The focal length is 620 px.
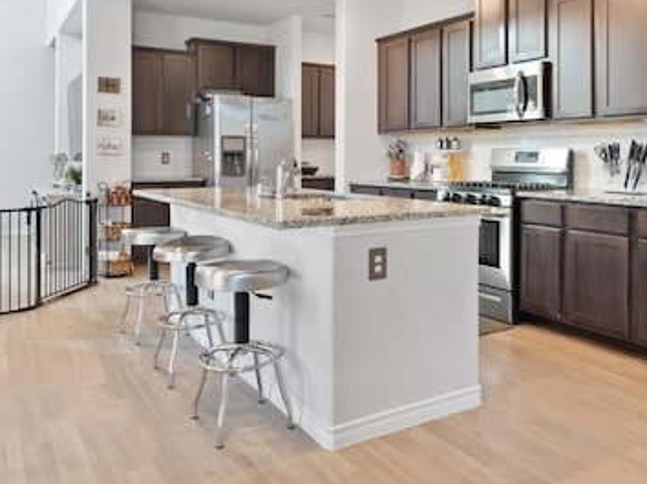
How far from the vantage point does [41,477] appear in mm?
2374

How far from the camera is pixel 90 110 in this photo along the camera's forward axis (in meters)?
6.07

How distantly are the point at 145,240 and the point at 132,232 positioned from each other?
110 millimetres

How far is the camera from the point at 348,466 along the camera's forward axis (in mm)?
2428

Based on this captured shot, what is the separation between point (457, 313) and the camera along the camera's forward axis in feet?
9.44

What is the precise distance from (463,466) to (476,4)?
366 cm

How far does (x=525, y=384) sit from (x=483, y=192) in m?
1.54

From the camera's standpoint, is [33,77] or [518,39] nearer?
[518,39]

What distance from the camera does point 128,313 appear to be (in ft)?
15.3

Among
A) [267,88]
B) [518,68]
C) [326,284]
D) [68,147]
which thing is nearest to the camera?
[326,284]

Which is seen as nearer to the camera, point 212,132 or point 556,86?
point 556,86

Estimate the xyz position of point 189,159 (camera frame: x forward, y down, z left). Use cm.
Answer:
(720, -97, 153)

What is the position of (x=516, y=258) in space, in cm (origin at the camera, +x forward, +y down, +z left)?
(421, 10, -131)

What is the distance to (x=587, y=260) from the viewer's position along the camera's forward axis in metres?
3.72

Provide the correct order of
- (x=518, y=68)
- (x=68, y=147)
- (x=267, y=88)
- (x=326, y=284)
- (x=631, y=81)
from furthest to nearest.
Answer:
(x=68, y=147)
(x=267, y=88)
(x=518, y=68)
(x=631, y=81)
(x=326, y=284)

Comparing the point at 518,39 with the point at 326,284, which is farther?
the point at 518,39

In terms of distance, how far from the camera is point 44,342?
13.1ft

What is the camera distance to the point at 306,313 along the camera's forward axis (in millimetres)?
2728

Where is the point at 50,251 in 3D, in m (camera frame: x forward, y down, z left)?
(5.83, 0.05, 2.45)

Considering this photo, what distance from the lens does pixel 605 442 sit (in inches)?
100

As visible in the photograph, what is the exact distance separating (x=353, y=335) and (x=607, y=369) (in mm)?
1656

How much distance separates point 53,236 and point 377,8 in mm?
3688

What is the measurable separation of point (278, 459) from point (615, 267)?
2238 millimetres
